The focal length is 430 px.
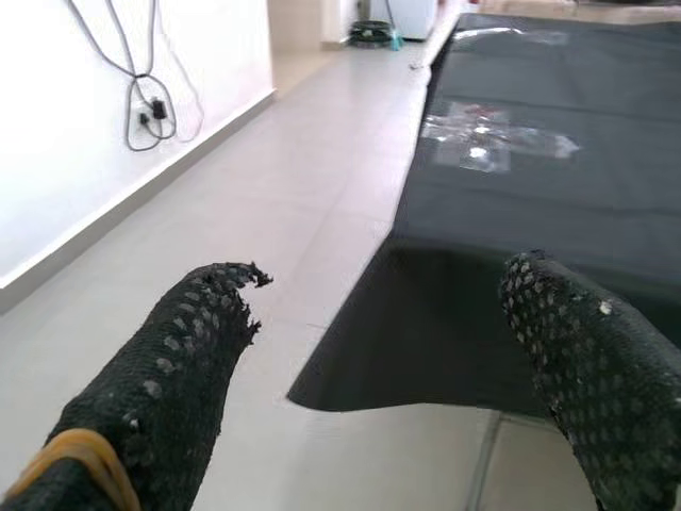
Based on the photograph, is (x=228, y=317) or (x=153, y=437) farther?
(x=228, y=317)

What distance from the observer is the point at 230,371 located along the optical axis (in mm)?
87

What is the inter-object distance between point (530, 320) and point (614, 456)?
0.03 meters

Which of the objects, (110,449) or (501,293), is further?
(501,293)

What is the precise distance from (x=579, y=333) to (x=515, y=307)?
0.069 ft

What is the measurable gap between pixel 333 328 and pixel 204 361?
0.21m

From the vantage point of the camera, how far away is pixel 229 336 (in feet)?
0.28

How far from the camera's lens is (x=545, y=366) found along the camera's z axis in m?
0.08

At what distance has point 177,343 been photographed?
0.224 feet

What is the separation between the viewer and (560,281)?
0.265 ft

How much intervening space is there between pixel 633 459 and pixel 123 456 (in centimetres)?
7.2

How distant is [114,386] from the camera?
2.33 inches

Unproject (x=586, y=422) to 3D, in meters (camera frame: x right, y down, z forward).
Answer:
(0.041, 0.029, 0.071)

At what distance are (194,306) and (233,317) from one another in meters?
0.01

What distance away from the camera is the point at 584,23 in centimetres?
76.3

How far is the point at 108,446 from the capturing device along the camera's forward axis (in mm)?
55

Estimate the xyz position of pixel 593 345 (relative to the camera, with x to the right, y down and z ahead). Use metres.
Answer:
(0.042, 0.016, 0.070)

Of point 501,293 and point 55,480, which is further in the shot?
point 501,293

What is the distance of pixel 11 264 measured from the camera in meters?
1.12

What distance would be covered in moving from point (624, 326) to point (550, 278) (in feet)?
0.06

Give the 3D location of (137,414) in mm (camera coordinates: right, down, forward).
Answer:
(-28, 22, 57)
